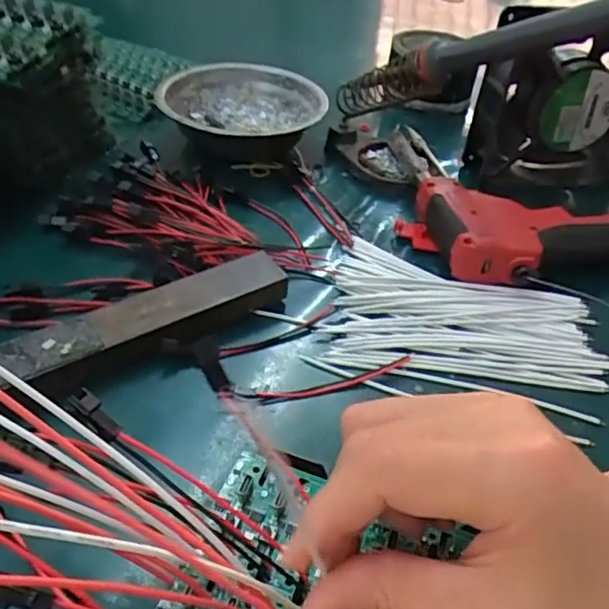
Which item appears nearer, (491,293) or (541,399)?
(541,399)

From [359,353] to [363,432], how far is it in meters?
0.132

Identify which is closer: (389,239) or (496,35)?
(496,35)

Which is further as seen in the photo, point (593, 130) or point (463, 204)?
point (593, 130)

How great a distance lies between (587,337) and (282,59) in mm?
1867

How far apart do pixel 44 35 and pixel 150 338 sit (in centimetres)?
22.4

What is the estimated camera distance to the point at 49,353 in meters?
0.277

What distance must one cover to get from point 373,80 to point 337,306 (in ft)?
0.620

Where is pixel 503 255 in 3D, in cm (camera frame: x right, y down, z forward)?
(11.5, -2.8, 34.5)

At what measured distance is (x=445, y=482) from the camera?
0.154 metres

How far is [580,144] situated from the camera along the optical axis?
0.442 metres

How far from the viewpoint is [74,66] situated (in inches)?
16.53

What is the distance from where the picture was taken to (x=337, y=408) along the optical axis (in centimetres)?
29.0

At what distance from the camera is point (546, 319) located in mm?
340

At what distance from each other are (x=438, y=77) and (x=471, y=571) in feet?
1.075

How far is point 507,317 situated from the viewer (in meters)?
0.338

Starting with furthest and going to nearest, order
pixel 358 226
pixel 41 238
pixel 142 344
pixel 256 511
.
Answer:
pixel 358 226
pixel 41 238
pixel 142 344
pixel 256 511

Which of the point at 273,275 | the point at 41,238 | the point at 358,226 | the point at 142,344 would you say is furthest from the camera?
the point at 358,226

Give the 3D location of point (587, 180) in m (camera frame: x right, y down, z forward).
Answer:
(0.221, -0.097, 0.467)

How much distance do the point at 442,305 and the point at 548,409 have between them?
0.079m

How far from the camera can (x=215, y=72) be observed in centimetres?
52.8

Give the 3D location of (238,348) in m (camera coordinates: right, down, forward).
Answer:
(-0.035, 0.023, 0.316)

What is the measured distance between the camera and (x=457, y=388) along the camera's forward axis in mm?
305
